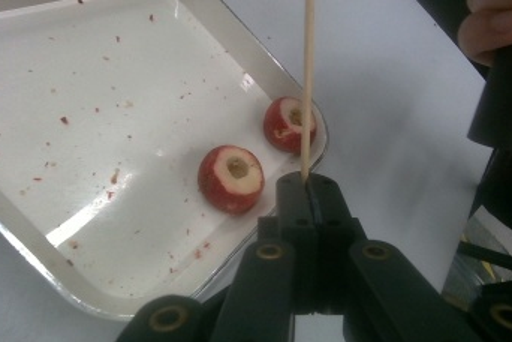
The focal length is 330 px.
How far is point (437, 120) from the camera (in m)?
0.297
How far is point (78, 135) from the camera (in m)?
0.131
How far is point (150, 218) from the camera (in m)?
0.132
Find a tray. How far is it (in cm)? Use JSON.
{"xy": [133, 83], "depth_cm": 15.4}
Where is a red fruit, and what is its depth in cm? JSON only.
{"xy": [229, 173], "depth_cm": 14.0}
